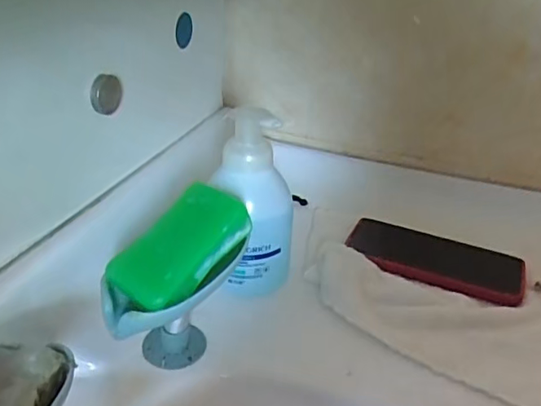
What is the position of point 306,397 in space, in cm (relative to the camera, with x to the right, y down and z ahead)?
(2.8, 15.0, 41.2)

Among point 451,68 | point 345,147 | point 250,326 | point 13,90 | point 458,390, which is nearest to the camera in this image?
point 458,390

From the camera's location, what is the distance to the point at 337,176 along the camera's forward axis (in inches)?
25.96

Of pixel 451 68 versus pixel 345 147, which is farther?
pixel 345 147

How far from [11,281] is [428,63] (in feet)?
1.503

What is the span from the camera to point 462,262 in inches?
20.98

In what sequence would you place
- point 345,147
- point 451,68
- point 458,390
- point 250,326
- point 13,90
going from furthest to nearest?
point 345,147, point 451,68, point 13,90, point 250,326, point 458,390

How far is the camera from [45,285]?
402mm

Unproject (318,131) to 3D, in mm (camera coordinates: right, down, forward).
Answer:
(61, -92, 687)

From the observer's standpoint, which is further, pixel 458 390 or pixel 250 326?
pixel 250 326

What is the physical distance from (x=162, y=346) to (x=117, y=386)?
0.145ft

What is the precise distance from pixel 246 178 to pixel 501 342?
0.826 ft

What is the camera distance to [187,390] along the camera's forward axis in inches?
16.28

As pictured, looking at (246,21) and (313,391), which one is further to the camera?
(246,21)

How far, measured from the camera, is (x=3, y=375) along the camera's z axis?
0.292 meters

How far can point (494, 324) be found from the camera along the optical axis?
0.459 m

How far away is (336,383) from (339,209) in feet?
0.894

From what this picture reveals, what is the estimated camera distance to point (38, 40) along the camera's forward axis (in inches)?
19.67

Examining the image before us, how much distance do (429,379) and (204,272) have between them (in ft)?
0.633

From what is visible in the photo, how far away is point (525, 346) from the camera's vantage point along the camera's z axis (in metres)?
0.440

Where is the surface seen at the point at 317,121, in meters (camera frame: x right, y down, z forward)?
(0.059, -0.103, 0.673)

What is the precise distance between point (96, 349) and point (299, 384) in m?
0.161

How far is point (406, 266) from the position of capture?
0.516m
